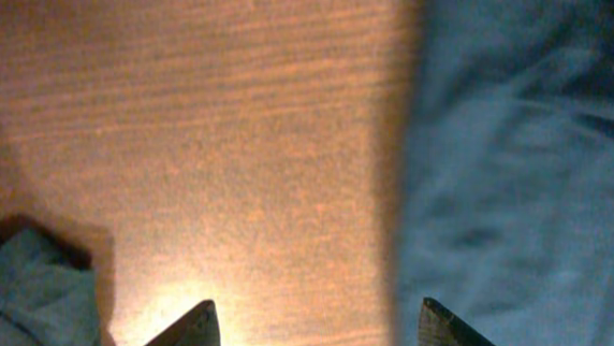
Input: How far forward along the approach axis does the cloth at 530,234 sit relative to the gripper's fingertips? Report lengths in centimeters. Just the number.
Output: 9.1
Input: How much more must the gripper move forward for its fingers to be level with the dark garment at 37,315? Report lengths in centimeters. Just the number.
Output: 7.6
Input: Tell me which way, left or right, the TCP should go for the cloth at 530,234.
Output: right
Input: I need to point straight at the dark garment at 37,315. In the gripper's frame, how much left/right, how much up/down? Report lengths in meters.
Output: 0.163 to the left and 0.078 down
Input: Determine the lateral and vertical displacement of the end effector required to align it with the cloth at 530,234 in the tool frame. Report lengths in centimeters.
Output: 11.6 to the right and 3.2 down
